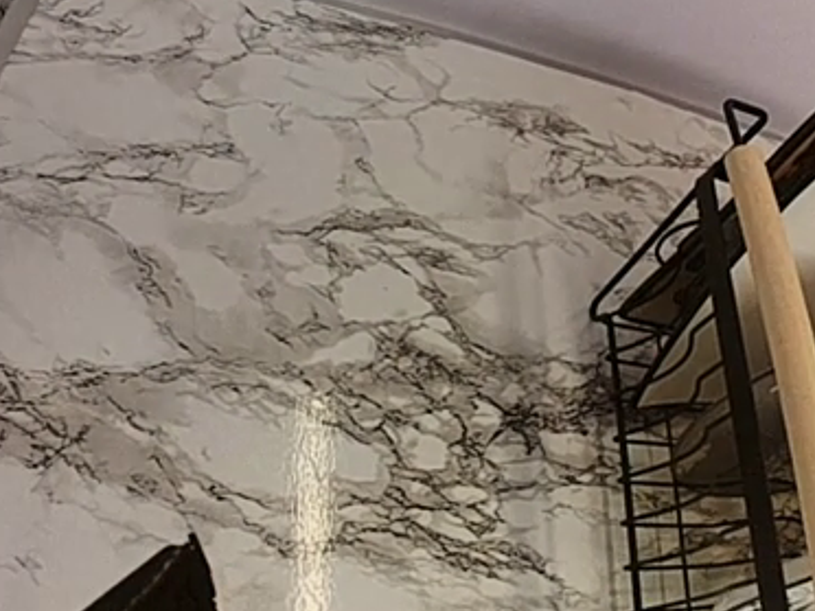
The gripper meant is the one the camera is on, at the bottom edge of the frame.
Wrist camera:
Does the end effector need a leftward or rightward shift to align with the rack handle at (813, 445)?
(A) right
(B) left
A

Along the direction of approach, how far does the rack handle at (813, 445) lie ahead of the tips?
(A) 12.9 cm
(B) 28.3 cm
A

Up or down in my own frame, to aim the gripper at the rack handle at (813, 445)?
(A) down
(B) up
A

